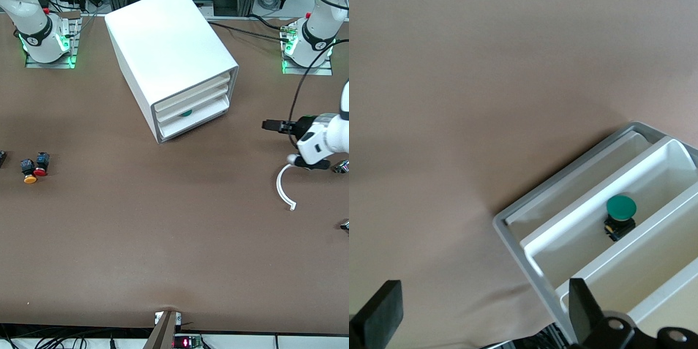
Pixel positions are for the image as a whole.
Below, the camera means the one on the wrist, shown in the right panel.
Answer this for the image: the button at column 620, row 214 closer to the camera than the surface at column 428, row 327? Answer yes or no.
Yes.
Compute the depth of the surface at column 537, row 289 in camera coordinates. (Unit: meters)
Approx. 0.342 m.
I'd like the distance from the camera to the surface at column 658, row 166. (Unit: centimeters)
Approx. 41.7 cm.
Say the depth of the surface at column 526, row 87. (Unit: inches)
Approx. 13.5 in.
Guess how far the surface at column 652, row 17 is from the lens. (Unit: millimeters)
Approx. 378 mm.
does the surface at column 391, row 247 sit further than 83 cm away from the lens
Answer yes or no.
No.
